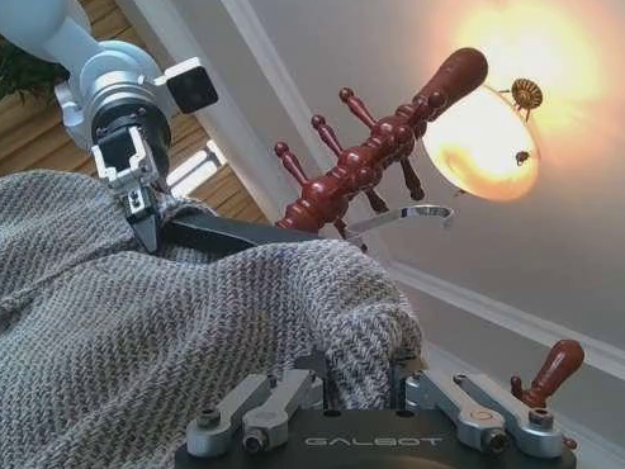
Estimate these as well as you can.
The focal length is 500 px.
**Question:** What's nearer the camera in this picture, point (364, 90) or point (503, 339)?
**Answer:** Point (364, 90)

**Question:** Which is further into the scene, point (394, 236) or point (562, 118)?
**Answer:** Point (394, 236)

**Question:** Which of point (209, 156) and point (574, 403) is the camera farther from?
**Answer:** Point (209, 156)

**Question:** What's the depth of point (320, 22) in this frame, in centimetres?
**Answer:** About 291 centimetres

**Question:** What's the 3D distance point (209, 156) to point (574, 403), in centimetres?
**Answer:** About 398 centimetres

